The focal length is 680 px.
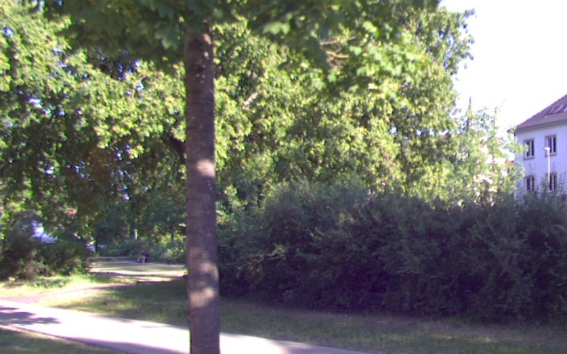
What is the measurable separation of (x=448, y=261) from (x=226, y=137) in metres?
6.07

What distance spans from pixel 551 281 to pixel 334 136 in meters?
7.64

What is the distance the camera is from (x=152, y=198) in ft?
77.9

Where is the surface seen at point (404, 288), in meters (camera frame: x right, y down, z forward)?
(1.84, 1.64, 10.05)

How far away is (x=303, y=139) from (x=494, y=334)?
35.8 ft

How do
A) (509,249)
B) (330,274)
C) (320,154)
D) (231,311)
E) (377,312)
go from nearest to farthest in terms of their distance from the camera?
(320,154) → (509,249) → (377,312) → (330,274) → (231,311)

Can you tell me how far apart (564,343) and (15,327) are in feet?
53.3

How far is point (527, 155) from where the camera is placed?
6065cm

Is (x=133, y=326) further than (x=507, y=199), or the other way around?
(x=507, y=199)

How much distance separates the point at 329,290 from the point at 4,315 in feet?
51.7

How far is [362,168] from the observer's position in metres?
16.5

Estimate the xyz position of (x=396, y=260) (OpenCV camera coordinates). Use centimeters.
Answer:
(185, 131, 1081)

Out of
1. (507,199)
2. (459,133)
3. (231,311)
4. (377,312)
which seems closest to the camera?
(377,312)

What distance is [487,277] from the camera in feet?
30.3

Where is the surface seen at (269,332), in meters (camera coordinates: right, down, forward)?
(-0.26, 3.06, 13.68)

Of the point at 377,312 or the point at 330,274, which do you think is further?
the point at 330,274

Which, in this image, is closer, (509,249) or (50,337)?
(509,249)

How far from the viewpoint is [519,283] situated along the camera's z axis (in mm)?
8635

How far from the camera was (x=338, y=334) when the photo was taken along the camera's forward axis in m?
11.4

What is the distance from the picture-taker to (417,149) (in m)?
17.6

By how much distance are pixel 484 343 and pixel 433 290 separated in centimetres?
132

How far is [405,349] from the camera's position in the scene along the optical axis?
10.6 meters

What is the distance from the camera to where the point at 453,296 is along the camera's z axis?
31.6ft
